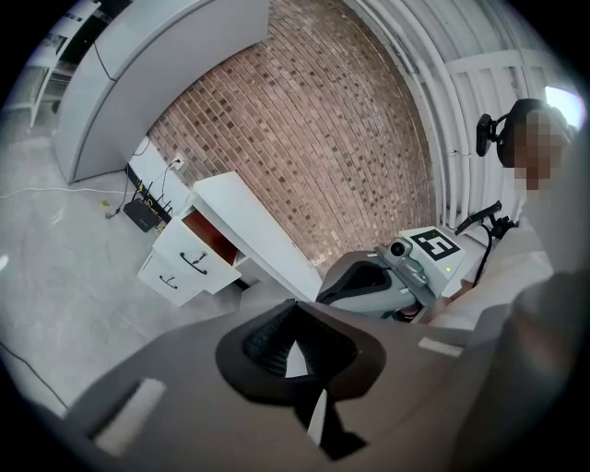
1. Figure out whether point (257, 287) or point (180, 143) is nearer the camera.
That's point (180, 143).
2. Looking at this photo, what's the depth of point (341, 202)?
1206 mm from the camera.
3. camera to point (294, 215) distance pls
I'd say 1200 mm.
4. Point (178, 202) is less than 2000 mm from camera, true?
yes
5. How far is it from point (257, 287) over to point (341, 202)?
They're about 1137 mm apart.
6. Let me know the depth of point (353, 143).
Maybe 979 mm.
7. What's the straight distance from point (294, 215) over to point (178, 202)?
Close to 995 mm.
